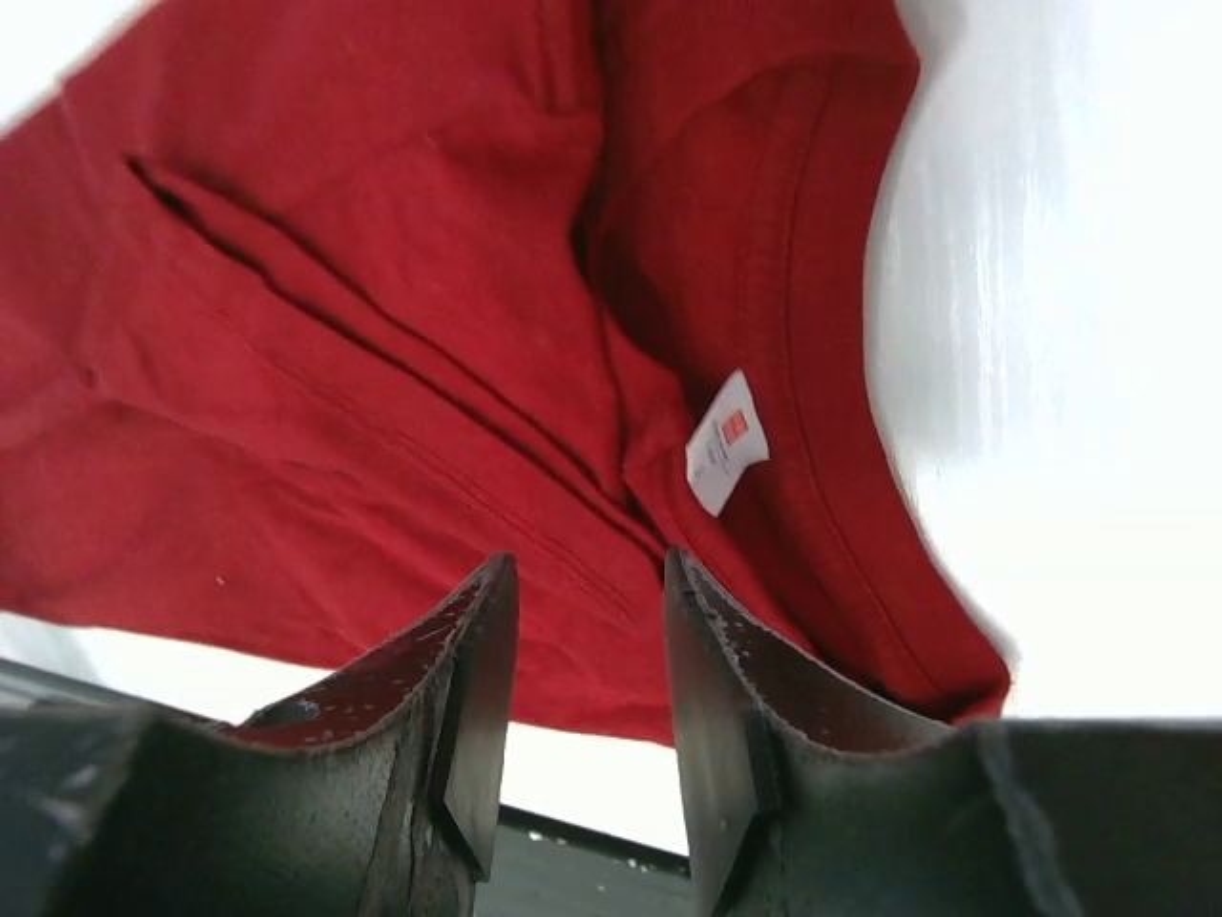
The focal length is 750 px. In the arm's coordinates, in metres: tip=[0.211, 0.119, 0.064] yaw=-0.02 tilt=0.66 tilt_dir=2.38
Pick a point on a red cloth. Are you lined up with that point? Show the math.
Red cloth: at (316, 367)
Where the gripper would land if lowered straight down: (671, 492)
Error right in the picture ≈ -0.100 m
Error up in the picture ≈ 0.017 m
Picture right, in the arm's axes = (cos(yaw), sin(yaw)) = (cos(-0.02), sin(-0.02)) = (1.000, -0.020)
Picture up, in the arm's axes = (-sin(yaw), cos(yaw)) = (0.020, 1.000)
Move = error right * picture right + error up * picture up = -0.100 * (1.000, -0.020) + 0.017 * (0.020, 1.000) = (-0.100, 0.019) m
Goal = tip + move = (0.211, 0.119) + (-0.100, 0.019) = (0.111, 0.138) m
Distance to move = sqrt((-0.100)^2 + 0.019^2) = 0.102 m
Lined up (within 0.02 m)? 0.102 >= 0.02, so no
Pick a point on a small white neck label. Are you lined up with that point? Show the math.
Small white neck label: at (728, 444)
Where the gripper would land if lowered straight down: (671, 492)
Error right in the picture ≈ 0.011 m
Error up in the picture ≈ 0.011 m
Picture right, in the arm's axes = (cos(yaw), sin(yaw)) = (cos(-0.02), sin(-0.02)) = (1.000, -0.020)
Picture up, in the arm's axes = (-sin(yaw), cos(yaw)) = (0.020, 1.000)
Move = error right * picture right + error up * picture up = 0.011 * (1.000, -0.020) + 0.011 * (0.020, 1.000) = (0.011, 0.011) m
Goal = tip + move = (0.211, 0.119) + (0.011, 0.011) = (0.222, 0.130) m
Distance to move = sqrt(0.011^2 + 0.011^2) = 0.016 m
Lined up (within 0.02 m)? 0.016 < 0.02, so yes
